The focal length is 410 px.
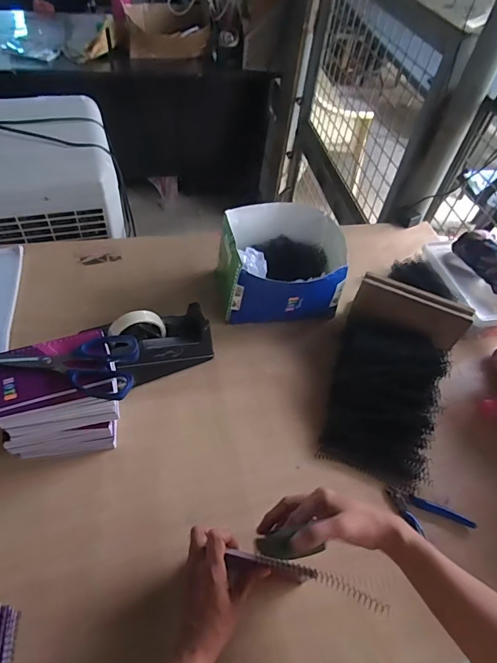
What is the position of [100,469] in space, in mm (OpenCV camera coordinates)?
(-221, 206, 605)

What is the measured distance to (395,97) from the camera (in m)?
1.226

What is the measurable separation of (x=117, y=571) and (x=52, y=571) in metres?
0.082

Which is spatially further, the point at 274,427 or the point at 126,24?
the point at 126,24

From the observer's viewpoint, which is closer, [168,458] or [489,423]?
[168,458]

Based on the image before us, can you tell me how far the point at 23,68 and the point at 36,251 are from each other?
157.7 cm

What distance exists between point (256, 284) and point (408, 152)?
27.30 inches

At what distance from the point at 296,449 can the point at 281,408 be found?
7.8cm

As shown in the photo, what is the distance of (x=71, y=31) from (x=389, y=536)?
2.716 m

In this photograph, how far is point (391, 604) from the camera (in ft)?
1.692

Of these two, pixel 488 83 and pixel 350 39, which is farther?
pixel 350 39

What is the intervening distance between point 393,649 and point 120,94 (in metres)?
2.700

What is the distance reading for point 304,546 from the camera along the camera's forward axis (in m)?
0.417

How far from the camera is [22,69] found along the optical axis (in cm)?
189.2

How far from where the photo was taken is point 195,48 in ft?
6.951

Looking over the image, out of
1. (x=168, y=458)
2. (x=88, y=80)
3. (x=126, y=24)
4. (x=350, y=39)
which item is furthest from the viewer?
(x=88, y=80)

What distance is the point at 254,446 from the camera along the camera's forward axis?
64.2cm

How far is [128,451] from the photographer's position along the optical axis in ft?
2.037

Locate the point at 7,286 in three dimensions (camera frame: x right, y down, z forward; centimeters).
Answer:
(-47.3, -8.8, 79.8)

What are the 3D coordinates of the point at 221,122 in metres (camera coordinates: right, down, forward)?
(-0.168, -1.295, 2.549)

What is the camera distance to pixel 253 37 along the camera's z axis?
2.021 meters

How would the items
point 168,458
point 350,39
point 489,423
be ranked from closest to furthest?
point 168,458, point 489,423, point 350,39

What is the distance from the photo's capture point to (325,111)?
1770 mm
